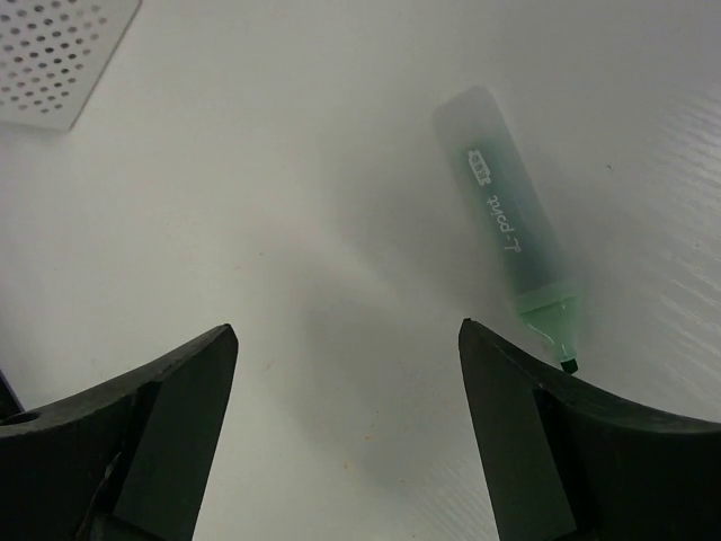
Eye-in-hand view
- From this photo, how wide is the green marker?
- Roughly 1.9 centimeters.
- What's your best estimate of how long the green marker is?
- Roughly 10.5 centimeters.
